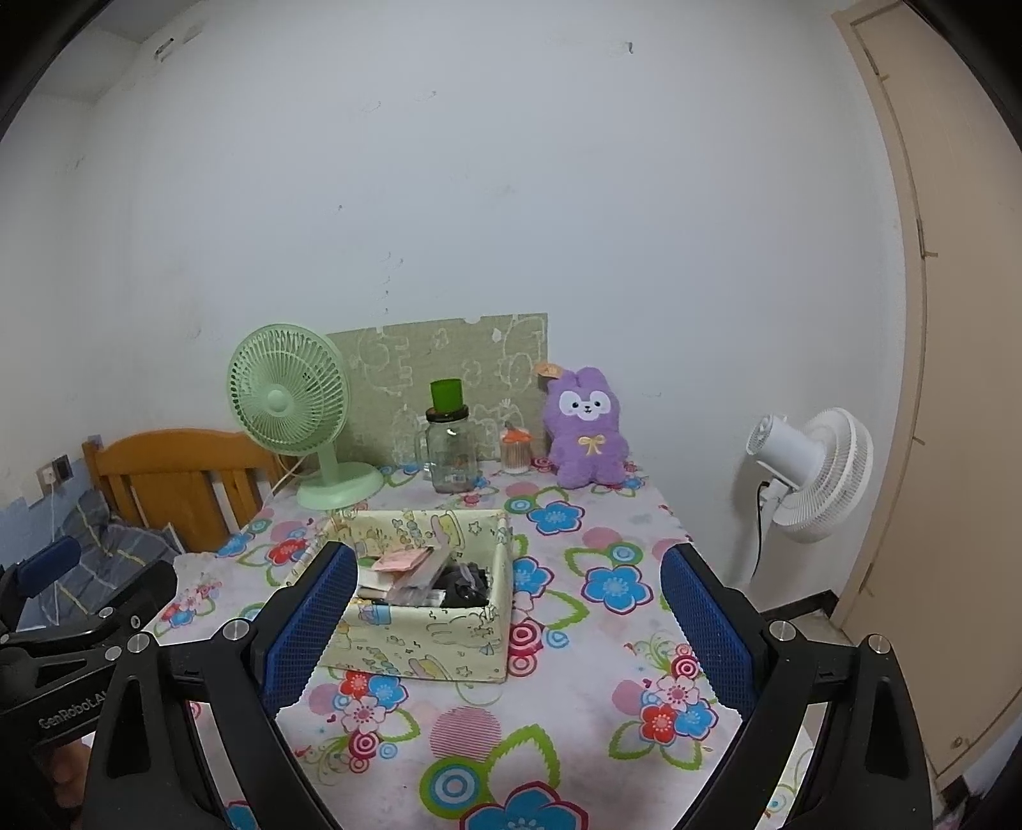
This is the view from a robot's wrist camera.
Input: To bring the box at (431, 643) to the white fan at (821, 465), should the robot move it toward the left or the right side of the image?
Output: right
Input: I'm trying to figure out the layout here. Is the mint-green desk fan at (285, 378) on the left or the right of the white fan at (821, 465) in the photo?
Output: left
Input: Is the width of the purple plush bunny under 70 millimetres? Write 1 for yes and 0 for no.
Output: 0
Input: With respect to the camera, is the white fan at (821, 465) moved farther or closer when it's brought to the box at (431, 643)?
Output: closer
